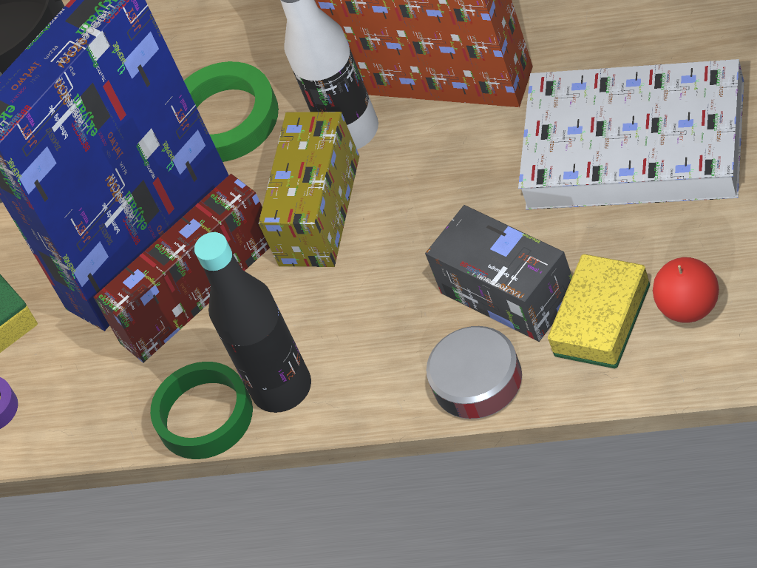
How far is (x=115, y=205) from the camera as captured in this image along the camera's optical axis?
8.843ft

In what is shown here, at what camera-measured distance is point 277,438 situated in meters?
2.641

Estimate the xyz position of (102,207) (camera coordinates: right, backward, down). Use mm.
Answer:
(-263, -2681, -73)

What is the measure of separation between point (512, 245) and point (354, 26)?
301 mm

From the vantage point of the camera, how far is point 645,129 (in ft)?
8.849

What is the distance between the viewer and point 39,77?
2.559 metres

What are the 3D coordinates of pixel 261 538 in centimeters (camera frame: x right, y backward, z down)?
(-14.6, -350.9, 31.8)

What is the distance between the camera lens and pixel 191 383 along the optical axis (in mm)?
2693

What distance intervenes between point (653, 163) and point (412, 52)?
273 mm

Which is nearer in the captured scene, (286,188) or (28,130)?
(28,130)

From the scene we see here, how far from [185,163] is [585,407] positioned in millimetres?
478

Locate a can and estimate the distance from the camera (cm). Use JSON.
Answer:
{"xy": [474, 372], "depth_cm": 258.6}

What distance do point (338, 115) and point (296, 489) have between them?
896 millimetres

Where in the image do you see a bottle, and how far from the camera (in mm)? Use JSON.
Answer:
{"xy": [252, 329], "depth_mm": 2549}

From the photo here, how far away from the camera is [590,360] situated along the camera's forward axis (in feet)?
8.521

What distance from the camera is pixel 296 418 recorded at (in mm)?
2649

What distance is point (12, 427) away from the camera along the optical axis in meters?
2.724
